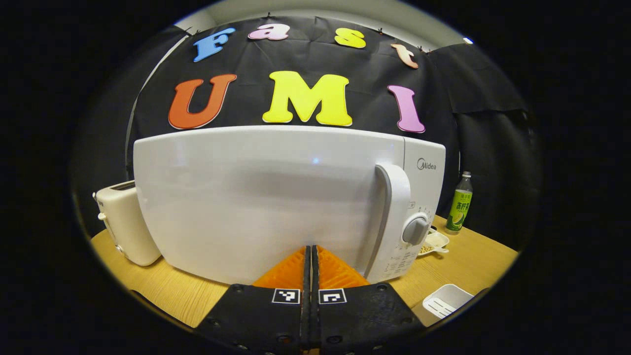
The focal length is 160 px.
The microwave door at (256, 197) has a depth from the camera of 13.4cm.
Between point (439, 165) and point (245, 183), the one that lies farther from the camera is point (439, 165).
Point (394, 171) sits 12.7cm from the camera.
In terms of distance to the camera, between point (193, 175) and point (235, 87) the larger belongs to point (235, 87).
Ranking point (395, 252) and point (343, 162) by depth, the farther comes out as point (395, 252).
